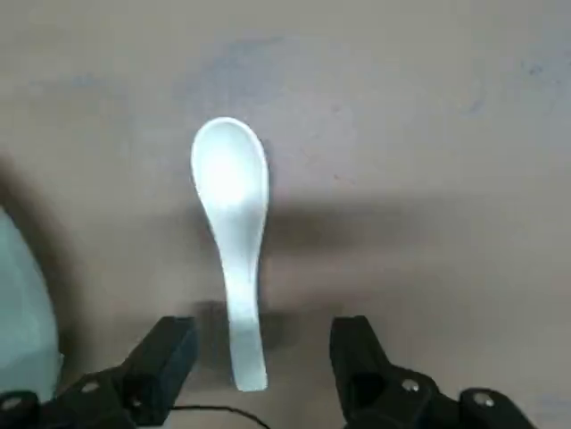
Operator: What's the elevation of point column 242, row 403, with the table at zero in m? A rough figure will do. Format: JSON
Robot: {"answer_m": 0.00}
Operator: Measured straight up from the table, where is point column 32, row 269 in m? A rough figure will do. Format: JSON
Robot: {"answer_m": 0.02}
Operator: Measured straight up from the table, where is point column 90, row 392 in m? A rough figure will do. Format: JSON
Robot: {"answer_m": 0.10}
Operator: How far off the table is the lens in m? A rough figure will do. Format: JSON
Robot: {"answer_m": 0.18}
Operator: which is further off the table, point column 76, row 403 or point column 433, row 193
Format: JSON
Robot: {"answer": "point column 76, row 403"}
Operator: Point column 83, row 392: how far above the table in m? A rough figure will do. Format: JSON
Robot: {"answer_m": 0.10}
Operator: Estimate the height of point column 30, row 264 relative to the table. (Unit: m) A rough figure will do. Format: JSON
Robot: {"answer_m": 0.02}
